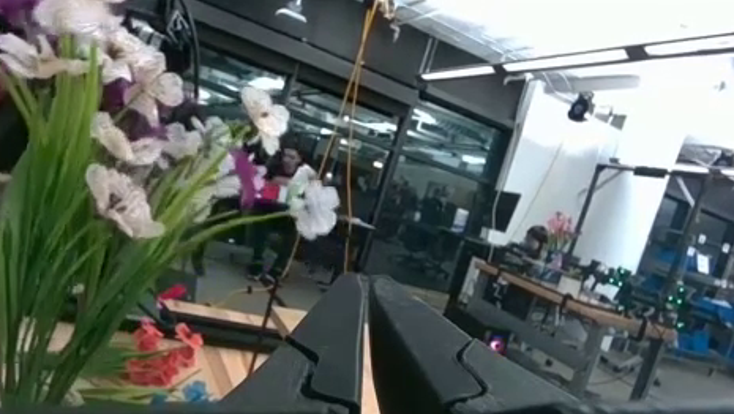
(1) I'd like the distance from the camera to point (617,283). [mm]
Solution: The z-distance from the camera to point (617,283) is 3365 millimetres.
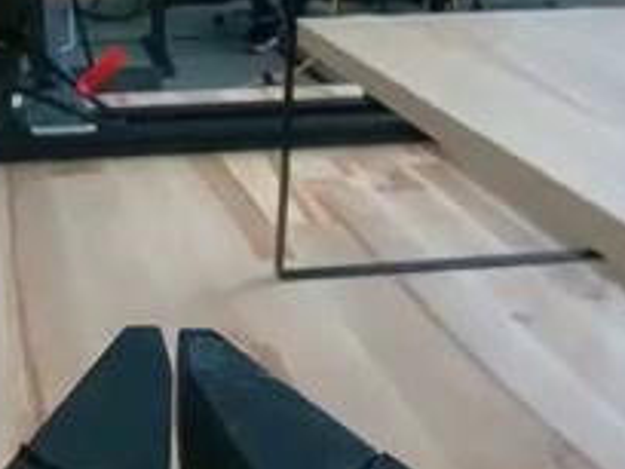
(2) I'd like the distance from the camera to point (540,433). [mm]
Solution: The z-distance from the camera to point (540,433) is 448 millimetres.
